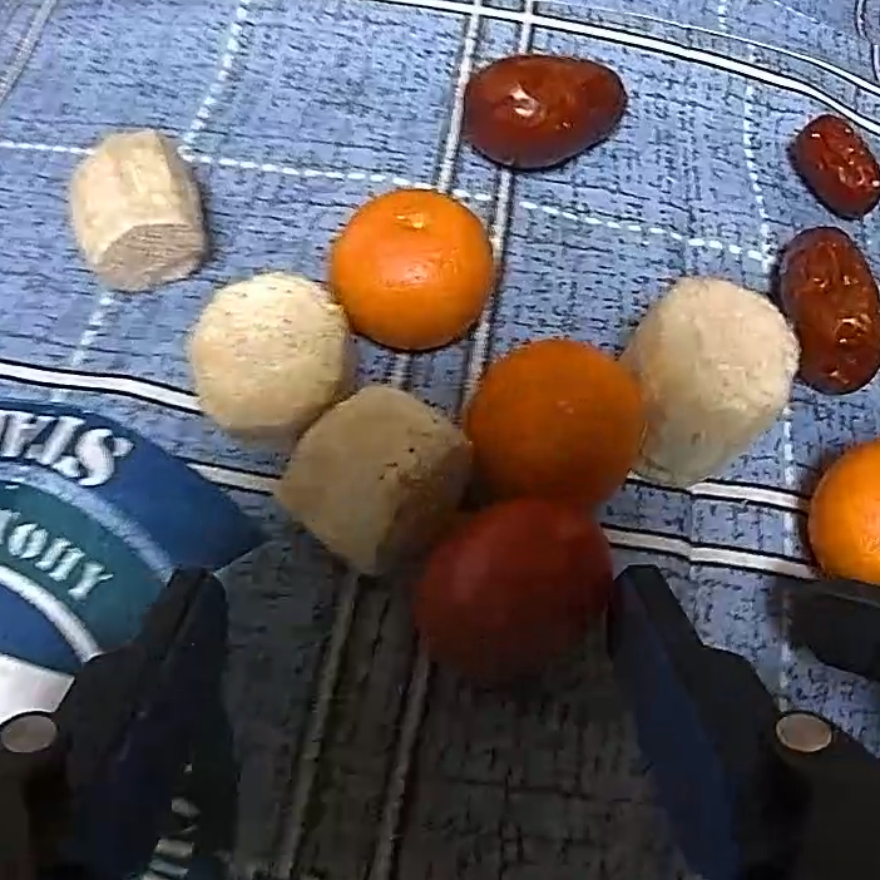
Planning a pinch grasp on the red tomato near (512,591): how wide is it?
(1) 9 mm
(2) 64 mm
(3) 17 mm
(4) 33 mm
(4)
What's the depth to the pale round chunk near (713,359)?
(1) 71 mm
(2) 131 mm
(3) 239 mm
(4) 437 mm
(2)
how far away is the red tomato near (512,591) from the camera in this shot
(1) 111 mm
(2) 75 mm
(1)
